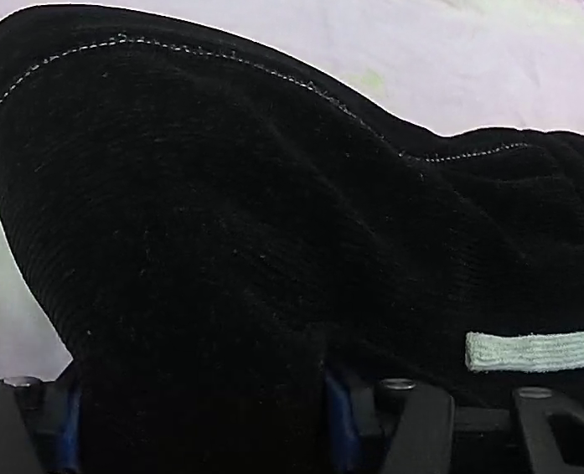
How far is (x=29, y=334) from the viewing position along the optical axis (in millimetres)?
275

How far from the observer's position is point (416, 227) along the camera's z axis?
0.579ft

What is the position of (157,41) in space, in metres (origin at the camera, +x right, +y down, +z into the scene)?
(-0.033, -0.049, 0.148)

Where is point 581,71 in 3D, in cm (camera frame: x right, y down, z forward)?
(39.2, -21.3, 74.5)

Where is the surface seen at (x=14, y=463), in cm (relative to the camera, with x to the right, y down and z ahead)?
(-3.6, 3.1, 7.3)

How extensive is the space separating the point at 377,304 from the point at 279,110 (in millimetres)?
57

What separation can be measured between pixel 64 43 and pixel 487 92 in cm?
53.3

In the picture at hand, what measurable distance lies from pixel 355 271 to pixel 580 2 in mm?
1017

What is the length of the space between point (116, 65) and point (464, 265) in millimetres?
114

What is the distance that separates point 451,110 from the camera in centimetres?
54.8

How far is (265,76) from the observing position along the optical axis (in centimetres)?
15.8

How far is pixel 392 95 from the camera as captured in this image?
0.51 m

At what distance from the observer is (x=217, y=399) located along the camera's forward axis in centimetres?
12.2

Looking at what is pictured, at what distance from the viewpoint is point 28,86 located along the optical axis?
0.444 feet

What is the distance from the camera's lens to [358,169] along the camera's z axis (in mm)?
168

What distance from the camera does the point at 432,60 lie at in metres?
0.57
